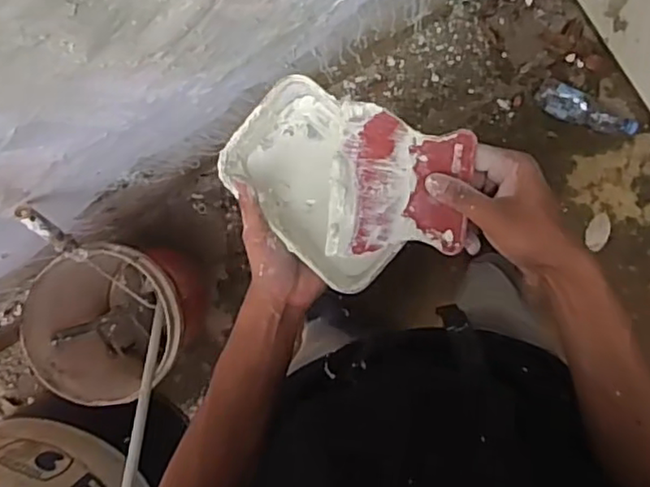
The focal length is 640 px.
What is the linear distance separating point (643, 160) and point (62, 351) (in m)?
1.422

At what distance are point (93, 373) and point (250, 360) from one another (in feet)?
3.385

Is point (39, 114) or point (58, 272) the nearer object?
point (39, 114)

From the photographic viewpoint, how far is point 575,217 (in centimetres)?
156.2

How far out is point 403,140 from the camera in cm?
49.3

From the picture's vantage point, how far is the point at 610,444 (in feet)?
1.535

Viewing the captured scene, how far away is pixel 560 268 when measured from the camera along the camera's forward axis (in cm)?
46.1

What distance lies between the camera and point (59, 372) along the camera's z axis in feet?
4.571

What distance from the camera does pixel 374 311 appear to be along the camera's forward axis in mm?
1557

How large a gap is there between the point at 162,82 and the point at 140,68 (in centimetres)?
8.8

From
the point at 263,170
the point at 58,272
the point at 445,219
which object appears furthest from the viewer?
the point at 58,272

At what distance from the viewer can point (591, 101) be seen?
1500mm

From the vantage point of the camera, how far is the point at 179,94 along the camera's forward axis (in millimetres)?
1073

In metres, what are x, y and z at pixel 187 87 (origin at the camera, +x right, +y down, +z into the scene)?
(-0.231, -0.263, 1.065)

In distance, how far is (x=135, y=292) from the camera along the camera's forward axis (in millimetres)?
1518

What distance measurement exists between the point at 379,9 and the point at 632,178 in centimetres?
76.8

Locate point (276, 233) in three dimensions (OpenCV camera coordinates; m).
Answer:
(-0.042, -0.009, 0.557)

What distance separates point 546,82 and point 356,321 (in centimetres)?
75.1

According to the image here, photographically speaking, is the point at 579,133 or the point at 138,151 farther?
the point at 579,133

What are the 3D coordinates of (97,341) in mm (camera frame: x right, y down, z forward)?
(-535, 229, 1524)

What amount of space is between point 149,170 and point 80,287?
0.322m

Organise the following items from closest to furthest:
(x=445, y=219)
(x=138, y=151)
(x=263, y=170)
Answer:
1. (x=445, y=219)
2. (x=263, y=170)
3. (x=138, y=151)
